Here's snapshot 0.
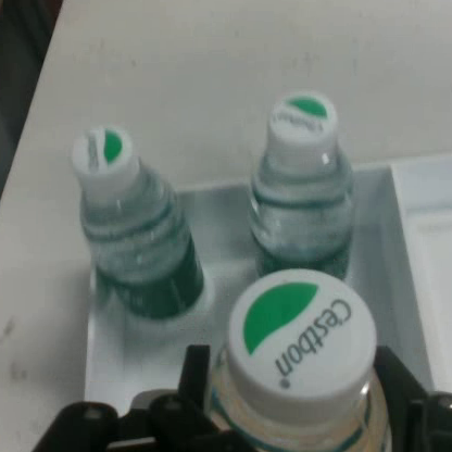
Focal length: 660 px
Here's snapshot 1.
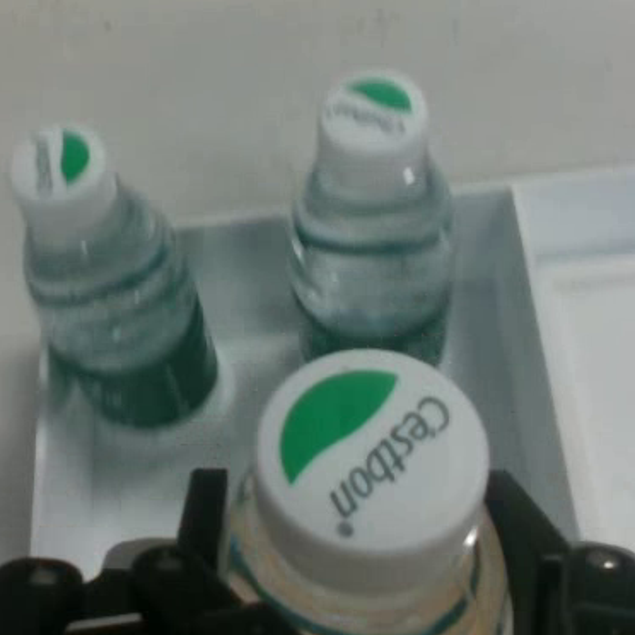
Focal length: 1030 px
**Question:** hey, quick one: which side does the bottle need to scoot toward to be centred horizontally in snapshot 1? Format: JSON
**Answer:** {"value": "right"}

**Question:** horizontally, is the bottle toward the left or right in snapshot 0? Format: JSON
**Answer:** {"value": "left"}

